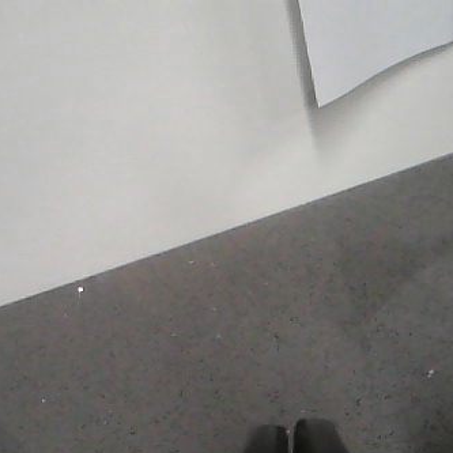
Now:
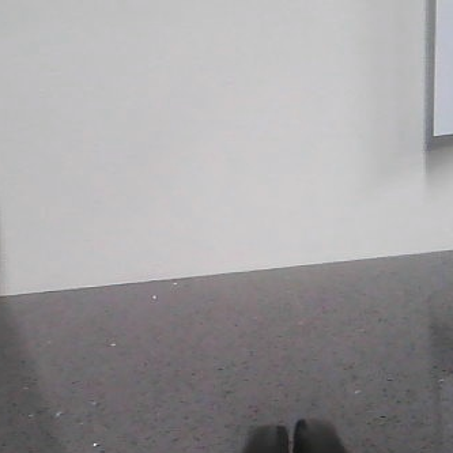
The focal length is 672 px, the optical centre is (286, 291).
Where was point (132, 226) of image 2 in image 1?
[17, 242]
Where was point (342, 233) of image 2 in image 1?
[234, 200]
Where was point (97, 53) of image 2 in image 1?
out of view
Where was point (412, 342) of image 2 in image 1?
[326, 361]
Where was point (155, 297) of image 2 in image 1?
[67, 327]
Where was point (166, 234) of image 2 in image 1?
[56, 242]
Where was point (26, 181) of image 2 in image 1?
out of view
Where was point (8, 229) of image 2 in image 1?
out of view
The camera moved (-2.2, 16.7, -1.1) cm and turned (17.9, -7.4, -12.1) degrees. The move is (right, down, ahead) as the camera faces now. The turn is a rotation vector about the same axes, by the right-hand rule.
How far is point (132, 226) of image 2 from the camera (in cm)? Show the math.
In image 1: (17, 242)
Lens distortion: small
Corrected for the turn = (17, 242) rotated by (-17.9, 7.4, 12.1) degrees = (104, 406)
Shift in y = 406 - 226 = 180 px
Pixels from centre = 406 - 291 = 115 px
Depth = (focal length · move down - pixels from centre · move ahead) / shift = (672 · 16.7 - 115 · (-1.1)) / 180 = (11222.4 - (-126.5)) / 180 = 11348.9 / 180 = 63.0 cm
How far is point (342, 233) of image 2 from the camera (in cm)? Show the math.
In image 1: (234, 200)
Lens distortion: small
Corrected for the turn = (234, 200) rotated by (-17.9, 7.4, 12.1) degrees = (319, 411)
Shift in y = 411 - 233 = 178 px
Pixels from centre = 411 - 291 = 120 px
Depth = (focal length · move down - pixels from centre · move ahead) / shift = (672 · 16.7 - 120 · (-1.1)) / 178 = (11222.4 - (-132)) / 178 = 11354.4 / 178 = 63.8 cm
